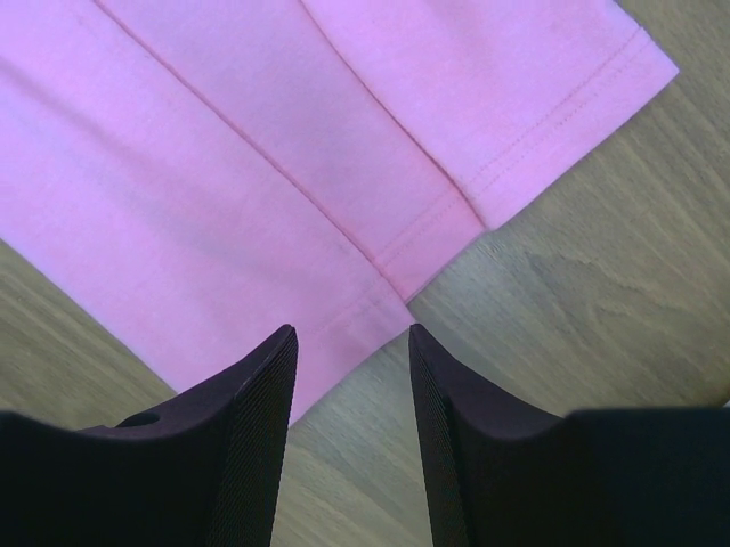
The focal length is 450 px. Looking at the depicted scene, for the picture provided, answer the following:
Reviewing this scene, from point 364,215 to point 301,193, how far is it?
2.8cm

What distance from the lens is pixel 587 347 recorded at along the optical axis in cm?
20.8

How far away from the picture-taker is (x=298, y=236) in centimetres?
19.4

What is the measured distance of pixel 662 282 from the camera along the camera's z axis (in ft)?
0.66

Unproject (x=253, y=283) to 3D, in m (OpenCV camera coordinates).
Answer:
(-0.050, 0.003, 0.198)

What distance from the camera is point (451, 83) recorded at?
0.18 metres

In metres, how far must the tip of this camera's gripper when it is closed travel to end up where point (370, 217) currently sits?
0.06

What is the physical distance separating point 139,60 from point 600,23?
0.18 m

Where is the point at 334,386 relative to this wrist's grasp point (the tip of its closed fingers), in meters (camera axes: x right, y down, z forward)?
(-0.010, 0.032, 0.061)

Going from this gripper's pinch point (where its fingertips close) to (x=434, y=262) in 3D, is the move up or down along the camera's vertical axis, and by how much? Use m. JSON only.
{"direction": "up", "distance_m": 0.025}

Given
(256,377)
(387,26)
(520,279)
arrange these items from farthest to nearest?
(520,279)
(387,26)
(256,377)

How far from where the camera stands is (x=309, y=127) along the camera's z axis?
0.18 m

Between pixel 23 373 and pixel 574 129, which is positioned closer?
pixel 574 129

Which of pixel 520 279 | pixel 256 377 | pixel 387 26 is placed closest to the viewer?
pixel 256 377

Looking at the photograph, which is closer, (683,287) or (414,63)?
(414,63)

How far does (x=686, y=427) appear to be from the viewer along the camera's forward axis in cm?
3.3

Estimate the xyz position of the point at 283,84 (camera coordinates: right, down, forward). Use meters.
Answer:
(-0.034, -0.078, 0.182)

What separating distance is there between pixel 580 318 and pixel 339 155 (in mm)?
131

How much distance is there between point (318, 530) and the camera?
0.745ft

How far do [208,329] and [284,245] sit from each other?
0.05m

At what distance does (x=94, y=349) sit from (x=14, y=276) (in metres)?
0.05

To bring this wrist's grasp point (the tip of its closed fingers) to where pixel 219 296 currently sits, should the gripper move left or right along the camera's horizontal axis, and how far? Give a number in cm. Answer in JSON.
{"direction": "left", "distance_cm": 6.0}

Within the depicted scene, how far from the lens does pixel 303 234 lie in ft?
0.64

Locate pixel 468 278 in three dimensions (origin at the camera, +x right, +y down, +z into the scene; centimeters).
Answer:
(4.5, 0.1, 20.1)

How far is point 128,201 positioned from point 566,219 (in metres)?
0.19

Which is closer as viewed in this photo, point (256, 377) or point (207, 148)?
point (256, 377)

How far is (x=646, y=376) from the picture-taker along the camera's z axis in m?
0.21
